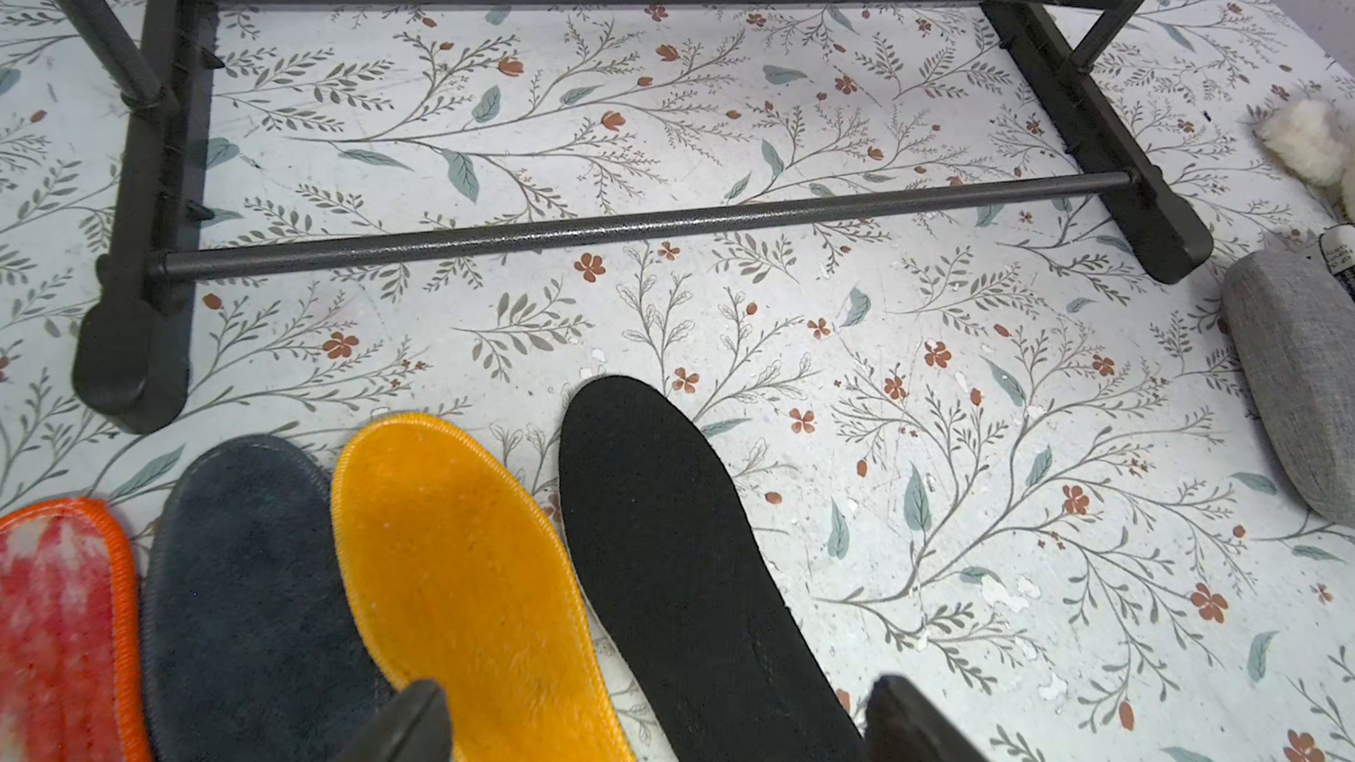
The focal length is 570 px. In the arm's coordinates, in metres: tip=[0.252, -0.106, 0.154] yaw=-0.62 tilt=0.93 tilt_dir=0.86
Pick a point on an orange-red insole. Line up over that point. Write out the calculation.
Orange-red insole: pixel (34, 674)
Spot straight below the gripper: (626, 695)
Error right in the picture ≈ -0.206 m
Error up in the picture ≈ 0.006 m
Picture right, in the arm's axes = (cos(yaw), sin(yaw)) = (cos(-0.62), sin(-0.62)) = (0.814, -0.581)
Picture up, in the arm's axes = (-sin(yaw), cos(yaw)) = (0.581, 0.814)
Move = error right × picture right + error up × picture up = -0.206 × (0.814, -0.581) + 0.006 × (0.581, 0.814) = (-0.164, 0.125) m
New position = tip + move = (0.252, -0.106) + (-0.164, 0.125) = (0.088, 0.019) m
Length of the move = √((-0.164)² + 0.125²) = 0.206 m
Lined up before the move (within 0.02 m)? 0.206 ≥ 0.02, so no
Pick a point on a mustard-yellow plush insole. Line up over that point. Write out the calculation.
Mustard-yellow plush insole: pixel (470, 586)
Spot straight below the gripper: (626, 695)
Error right in the picture ≈ -0.064 m
Error up in the picture ≈ 0.036 m
Picture right, in the arm's axes = (cos(yaw), sin(yaw)) = (cos(-0.62), sin(-0.62)) = (0.814, -0.581)
Picture up, in the arm's axes = (-sin(yaw), cos(yaw)) = (0.581, 0.814)
Move = error right × picture right + error up × picture up = -0.064 × (0.814, -0.581) + 0.036 × (0.581, 0.814) = (-0.031, 0.066) m
New position = tip + move = (0.252, -0.106) + (-0.031, 0.066) = (0.221, -0.040) m
Length of the move = √((-0.031)² + 0.066²) = 0.073 m
Lined up before the move (within 0.02 m)? 0.073 ≥ 0.02, so no
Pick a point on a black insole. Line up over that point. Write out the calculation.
Black insole: pixel (672, 568)
Spot straight below the gripper: (626, 695)
Error right in the picture ≈ 0.017 m
Error up in the picture ≈ 0.044 m
Picture right, in the arm's axes = (cos(yaw), sin(yaw)) = (cos(-0.62), sin(-0.62)) = (0.814, -0.581)
Picture up, in the arm's axes = (-sin(yaw), cos(yaw)) = (0.581, 0.814)
Move = error right × picture right + error up × picture up = 0.017 × (0.814, -0.581) + 0.044 × (0.581, 0.814) = (0.039, 0.026) m
New position = tip + move = (0.252, -0.106) + (0.039, 0.026) = (0.291, -0.080) m
Length of the move = √(0.039² + 0.026²) = 0.047 m
Lined up before the move (within 0.02 m)? 0.047 ≥ 0.02, so no
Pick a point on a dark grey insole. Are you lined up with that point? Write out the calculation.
Dark grey insole: pixel (249, 586)
Spot straight below the gripper: (626, 695)
Error right in the picture ≈ -0.145 m
Error up in the picture ≈ 0.034 m
Picture right, in the arm's axes = (cos(yaw), sin(yaw)) = (cos(-0.62), sin(-0.62)) = (0.814, -0.581)
Picture up, in the arm's axes = (-sin(yaw), cos(yaw)) = (0.581, 0.814)
Move = error right × picture right + error up × picture up = -0.145 × (0.814, -0.581) + 0.034 × (0.581, 0.814) = (-0.098, 0.112) m
New position = tip + move = (0.252, -0.106) + (-0.098, 0.112) = (0.154, 0.006) m
Length of the move = √((-0.098)² + 0.112²) = 0.149 m
Lined up (within 0.02 m)? 0.149 ≥ 0.02, so no
